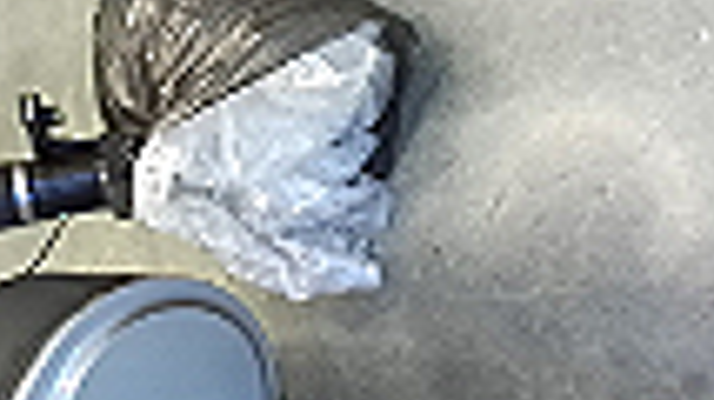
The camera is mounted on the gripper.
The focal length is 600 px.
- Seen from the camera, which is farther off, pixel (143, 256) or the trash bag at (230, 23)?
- Pixel (143, 256)
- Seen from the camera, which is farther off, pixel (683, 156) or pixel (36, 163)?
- Pixel (36, 163)
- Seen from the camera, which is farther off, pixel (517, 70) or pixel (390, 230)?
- Pixel (390, 230)
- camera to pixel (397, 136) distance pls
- 56.8 cm
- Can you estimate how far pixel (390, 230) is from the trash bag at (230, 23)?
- 24.3 cm
